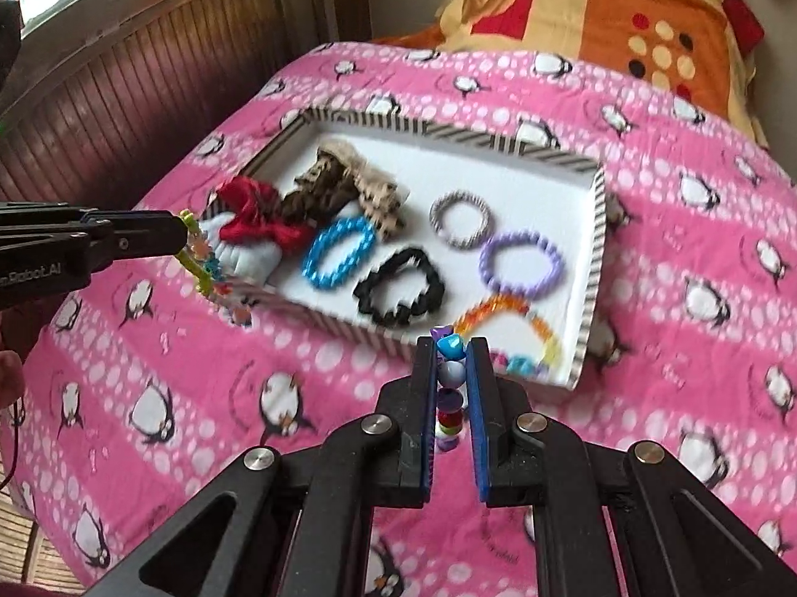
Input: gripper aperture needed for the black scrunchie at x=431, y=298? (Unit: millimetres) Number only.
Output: 64
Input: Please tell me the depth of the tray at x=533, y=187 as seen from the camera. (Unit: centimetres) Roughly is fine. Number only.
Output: 36
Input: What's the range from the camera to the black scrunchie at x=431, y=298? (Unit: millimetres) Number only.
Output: 267
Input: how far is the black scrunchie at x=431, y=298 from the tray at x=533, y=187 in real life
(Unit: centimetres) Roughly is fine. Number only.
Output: 16
